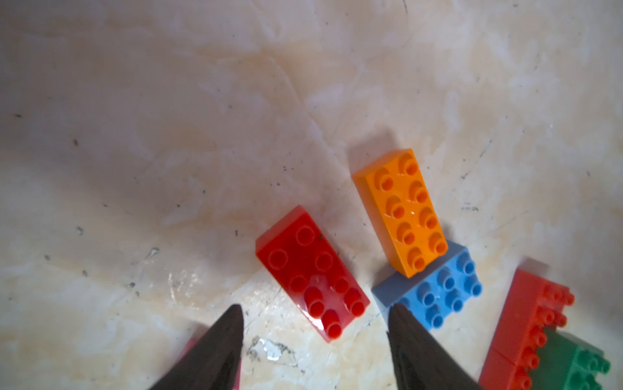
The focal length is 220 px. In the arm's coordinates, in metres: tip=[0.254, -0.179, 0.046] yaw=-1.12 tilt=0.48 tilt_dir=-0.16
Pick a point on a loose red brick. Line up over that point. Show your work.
Loose red brick: pixel (311, 274)
Going straight down, the gripper lands at: (305, 299)
Gap right in the picture ≈ 0.005 m
Gap up in the picture ≈ 0.010 m
Picture right, in the arm's axes = (cos(yaw), sin(yaw)) = (cos(-1.12), sin(-1.12)) = (0.436, -0.900)
Picture up, in the arm's axes = (-sin(yaw), cos(yaw)) = (0.900, 0.436)
Move = gap right · picture right + gap up · picture up = 0.005 · (0.436, -0.900) + 0.010 · (0.900, 0.436) = (0.011, 0.000) m
Goal = tip + move = (0.254, -0.179) + (0.011, 0.000) = (0.265, -0.179) m
Length of the move = √(0.011² + 0.000²) = 0.011 m
Lined up before the move (within 0.02 m)? 0.011 < 0.02, so yes
